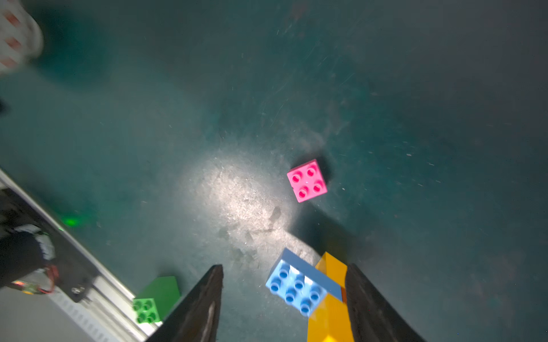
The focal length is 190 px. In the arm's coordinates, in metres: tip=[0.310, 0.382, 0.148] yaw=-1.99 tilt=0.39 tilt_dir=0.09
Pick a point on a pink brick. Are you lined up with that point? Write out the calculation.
Pink brick: at (305, 177)
Spot straight below the gripper: (301, 200)
Error right in the picture ~ 0.006 m
Error up in the picture ~ 0.029 m
Picture right, in the arm's axes = (cos(yaw), sin(yaw)) = (cos(-1.99), sin(-1.99)) = (-0.407, -0.913)
Picture up, in the arm's axes = (-sin(yaw), cos(yaw)) = (0.913, -0.407)
Move = error right * picture right + error up * picture up = 0.006 * (-0.407, -0.913) + 0.029 * (0.913, -0.407) = (0.024, -0.017) m
New position = tip + move = (0.310, 0.382) + (0.024, -0.017) = (0.334, 0.365) m
Length of the move = sqrt(0.024**2 + (-0.017)**2) = 0.029 m
Lined up (within 0.02 m)? 0.029 >= 0.02, so no
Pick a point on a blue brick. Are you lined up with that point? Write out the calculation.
Blue brick: at (295, 282)
Spot straight below the gripper: (301, 200)
Error right in the picture ~ 0.002 m
Error up in the picture ~ -0.053 m
Picture right, in the arm's axes = (cos(yaw), sin(yaw)) = (cos(-1.99), sin(-1.99)) = (-0.407, -0.913)
Picture up, in the arm's axes = (-sin(yaw), cos(yaw)) = (0.913, -0.407)
Move = error right * picture right + error up * picture up = 0.002 * (-0.407, -0.913) + (-0.053) * (0.913, -0.407) = (-0.049, 0.020) m
New position = tip + move = (0.310, 0.382) + (-0.049, 0.020) = (0.261, 0.402) m
Length of the move = sqrt((-0.049)**2 + 0.020**2) = 0.053 m
Lined up (within 0.02 m)? 0.053 >= 0.02, so no
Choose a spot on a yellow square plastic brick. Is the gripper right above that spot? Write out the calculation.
Yellow square plastic brick: at (330, 328)
Spot straight below the gripper: (301, 200)
Error right in the picture ~ 0.031 m
Error up in the picture ~ -0.077 m
Picture right, in the arm's axes = (cos(yaw), sin(yaw)) = (cos(-1.99), sin(-1.99)) = (-0.407, -0.913)
Picture up, in the arm's axes = (-sin(yaw), cos(yaw)) = (0.913, -0.407)
Move = error right * picture right + error up * picture up = 0.031 * (-0.407, -0.913) + (-0.077) * (0.913, -0.407) = (-0.083, 0.003) m
New position = tip + move = (0.310, 0.382) + (-0.083, 0.003) = (0.227, 0.385) m
Length of the move = sqrt((-0.083)**2 + 0.003**2) = 0.083 m
Lined up (within 0.02 m)? 0.083 >= 0.02, so no
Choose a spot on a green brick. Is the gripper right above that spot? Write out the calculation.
Green brick: at (155, 302)
Spot straight below the gripper: (301, 200)
Error right in the picture ~ -0.180 m
Error up in the picture ~ -0.127 m
Picture right, in the arm's axes = (cos(yaw), sin(yaw)) = (cos(-1.99), sin(-1.99)) = (-0.407, -0.913)
Picture up, in the arm's axes = (-sin(yaw), cos(yaw)) = (0.913, -0.407)
Move = error right * picture right + error up * picture up = -0.180 * (-0.407, -0.913) + (-0.127) * (0.913, -0.407) = (-0.043, 0.216) m
New position = tip + move = (0.310, 0.382) + (-0.043, 0.216) = (0.267, 0.598) m
Length of the move = sqrt((-0.043)**2 + 0.216**2) = 0.220 m
Lined up (within 0.02 m)? 0.220 >= 0.02, so no
